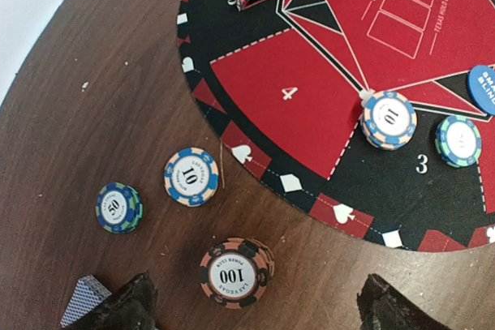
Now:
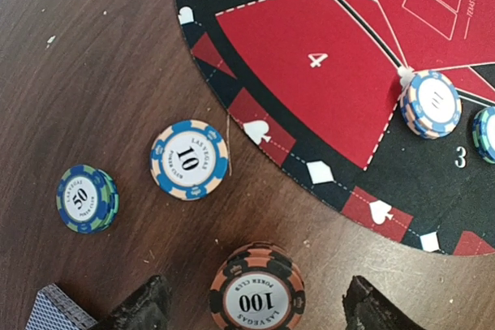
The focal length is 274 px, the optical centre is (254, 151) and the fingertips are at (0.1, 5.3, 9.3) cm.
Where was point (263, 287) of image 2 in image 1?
[236, 265]
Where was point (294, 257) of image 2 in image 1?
[272, 249]
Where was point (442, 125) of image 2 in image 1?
[396, 137]
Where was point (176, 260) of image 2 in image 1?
[184, 252]
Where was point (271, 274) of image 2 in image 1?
[241, 255]
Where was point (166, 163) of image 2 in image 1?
[175, 179]
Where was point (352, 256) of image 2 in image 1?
[320, 250]
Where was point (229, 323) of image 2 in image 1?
[213, 291]
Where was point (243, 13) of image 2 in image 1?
[231, 59]
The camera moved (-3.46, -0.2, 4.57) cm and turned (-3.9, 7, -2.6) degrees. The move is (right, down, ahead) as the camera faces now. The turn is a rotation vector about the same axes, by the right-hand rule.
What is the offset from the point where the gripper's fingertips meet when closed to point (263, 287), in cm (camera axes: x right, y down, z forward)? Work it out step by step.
In image 1: (236, 265)
Lens distortion: large, but it has little effect on this depth
Corrected for the turn = (236, 265) rotated by (3.9, -7, 2.6) degrees = (198, 244)
Shift in x = 198 - 263 = -65 px
Pixels from centre = 198 - 254 = -56 px
Depth = (focal length · move right - pixels from centre · move ahead) / shift = (274 · (-3.46) - (-56) · 4.57) / (-65) = (-948.04 - (-255.92)) / (-65) = -692.12 / (-65) = 10.6 cm
Right of the camera ≈ 0.4 cm
Down from the camera ≈ 5.8 cm
Offset = (right, down, depth) - fingertips = (0.4, 5.8, 10.6) - (0.1, 5.3, 9.3) = (0.3, 0.5, 1.3) cm
Between the fingers? maybe
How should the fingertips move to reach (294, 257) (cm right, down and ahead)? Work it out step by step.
In image 1: (272, 249)
Lens distortion: small
Corrected for the turn = (272, 249) rotated by (3.9, -7, 2.6) degrees = (234, 228)
Shift in x = 234 - 294 = -60 px
Pixels from centre = 234 - 254 = -20 px
Depth = (focal length · move right - pixels from centre · move ahead) / shift = (274 · (-3.46) - (-20) · 4.57) / (-60) = (-948.04 - (-91.4)) / (-60) = -856.64 / (-60) = 14.3 cm
Right of the camera ≈ 2.2 cm
Down from the camera ≈ 5.9 cm
Offset = (right, down, depth) - fingertips = (2.2, 5.9, 14.3) - (0.1, 5.3, 9.3) = (2.1, 0.6, 5.0) cm
Between the fingers? no
